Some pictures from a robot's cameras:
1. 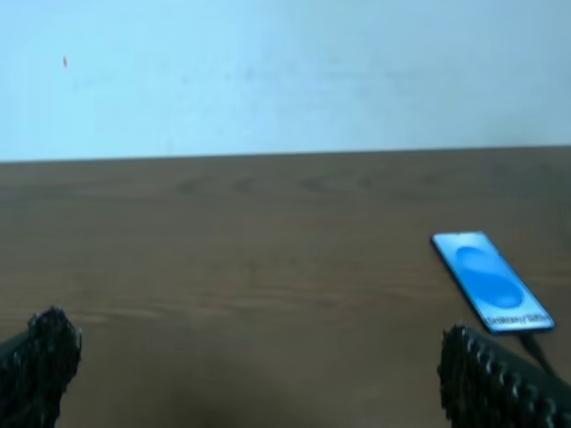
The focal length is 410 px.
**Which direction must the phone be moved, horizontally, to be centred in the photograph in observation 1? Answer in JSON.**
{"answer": "left"}

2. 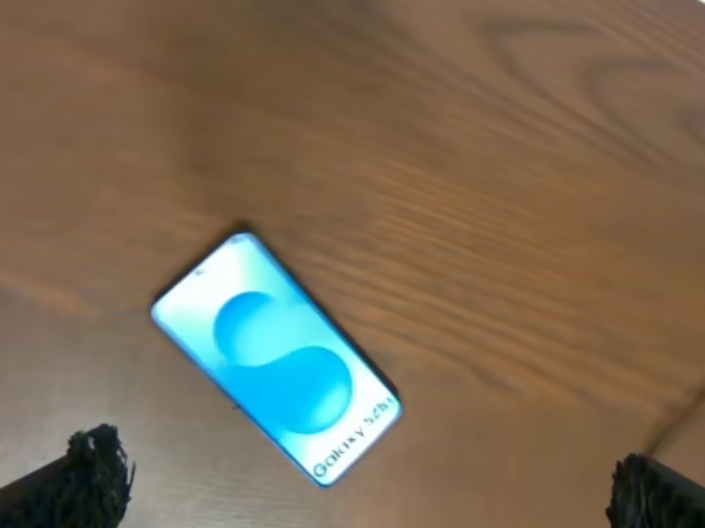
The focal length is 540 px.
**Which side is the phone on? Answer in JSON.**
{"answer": "left"}

